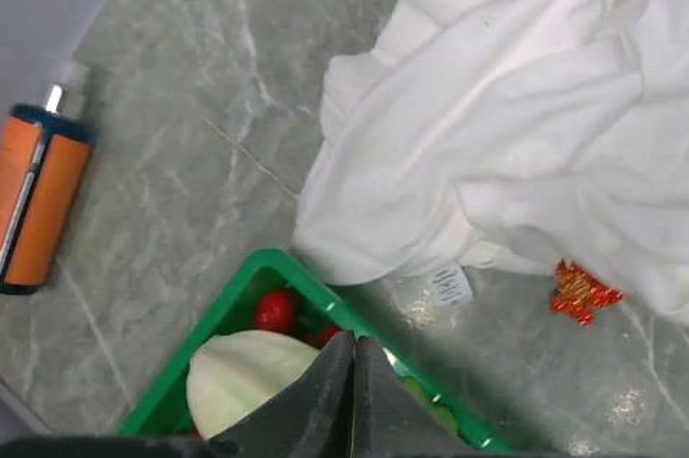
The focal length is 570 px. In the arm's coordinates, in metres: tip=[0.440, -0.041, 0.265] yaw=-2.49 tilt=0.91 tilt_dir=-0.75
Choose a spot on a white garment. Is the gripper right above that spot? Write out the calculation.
White garment: pixel (629, 115)
Where the gripper would land: (448, 310)
Offset right in the picture ≈ 0.112 m
Offset up in the picture ≈ 0.122 m
Picture right, in the arm's axes = (cos(yaw), sin(yaw)) = (cos(-2.49), sin(-2.49)) = (-0.795, -0.606)
Picture up, in the arm's axes = (-sin(yaw), cos(yaw)) = (0.606, -0.795)
Move = offset right * picture right + offset up * picture up = 0.112 * (-0.795, -0.606) + 0.122 * (0.606, -0.795) = (-0.015, -0.165) m
New position = tip + move = (0.440, -0.041) + (-0.015, -0.165) = (0.425, -0.206) m
Distance to move = sqrt((-0.015)^2 + (-0.165)^2) = 0.166 m
Lined up (within 0.02 m)? 0.166 >= 0.02, so no
